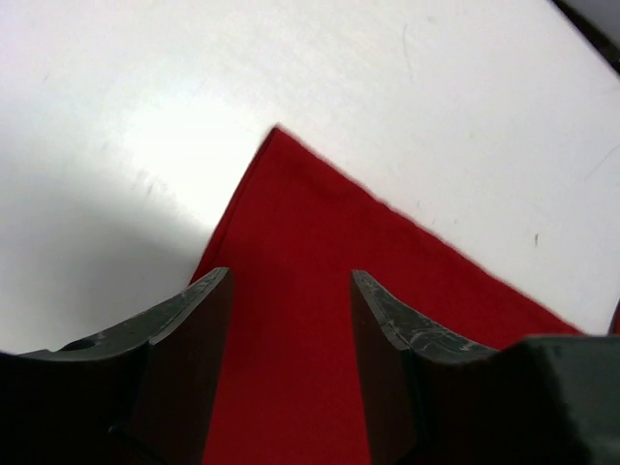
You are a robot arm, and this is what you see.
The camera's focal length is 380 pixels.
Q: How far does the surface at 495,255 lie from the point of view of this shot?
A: 30.5 cm
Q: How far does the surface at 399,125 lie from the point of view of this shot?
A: 26.4 cm
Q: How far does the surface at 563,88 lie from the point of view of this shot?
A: 31.6 cm
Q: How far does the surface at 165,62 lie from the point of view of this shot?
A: 20.9 cm
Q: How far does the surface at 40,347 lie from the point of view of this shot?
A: 20.1 cm
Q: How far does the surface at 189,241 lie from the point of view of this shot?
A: 22.2 cm
